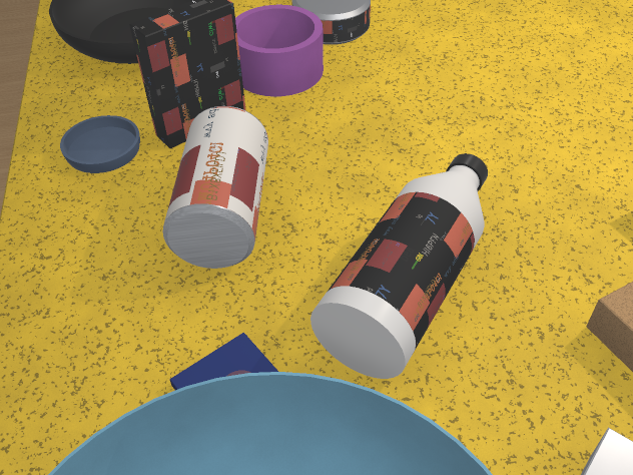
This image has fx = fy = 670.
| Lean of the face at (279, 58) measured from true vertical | 1 deg |
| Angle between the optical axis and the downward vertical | 43 deg |
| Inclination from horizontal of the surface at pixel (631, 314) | 0 deg |
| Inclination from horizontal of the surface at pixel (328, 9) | 1 deg |
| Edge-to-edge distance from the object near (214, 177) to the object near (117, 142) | 2 inches |
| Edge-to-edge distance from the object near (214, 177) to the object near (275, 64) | 4 inches |
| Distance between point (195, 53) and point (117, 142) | 4 inches |
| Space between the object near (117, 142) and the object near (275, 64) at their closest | 5 inches |
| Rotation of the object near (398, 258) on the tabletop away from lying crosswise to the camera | 59 deg |
